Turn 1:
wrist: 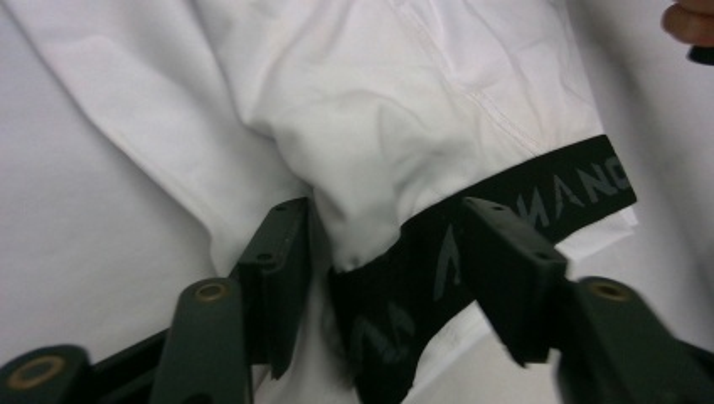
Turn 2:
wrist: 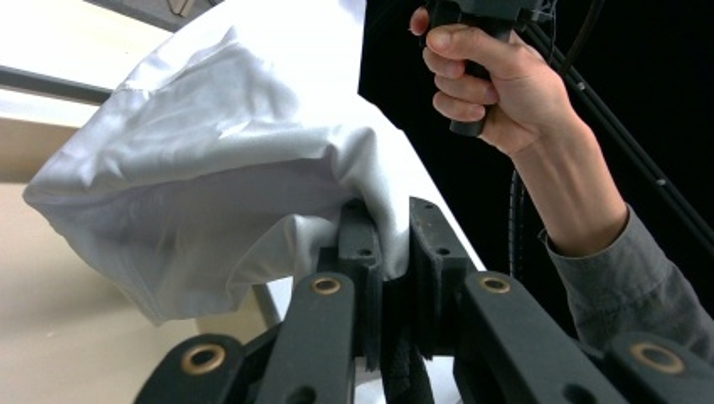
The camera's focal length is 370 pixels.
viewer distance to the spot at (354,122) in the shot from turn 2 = 109 mm.
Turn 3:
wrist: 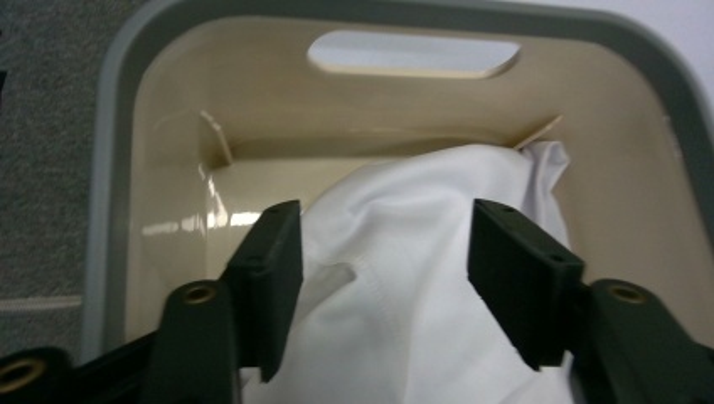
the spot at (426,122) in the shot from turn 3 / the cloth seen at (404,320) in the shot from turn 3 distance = 94 mm.
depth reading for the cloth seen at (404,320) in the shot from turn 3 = 158 mm.
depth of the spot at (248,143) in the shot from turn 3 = 172 mm.
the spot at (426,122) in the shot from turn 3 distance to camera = 179 mm.
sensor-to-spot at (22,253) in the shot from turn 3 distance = 746 mm.
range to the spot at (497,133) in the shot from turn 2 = 280 mm.
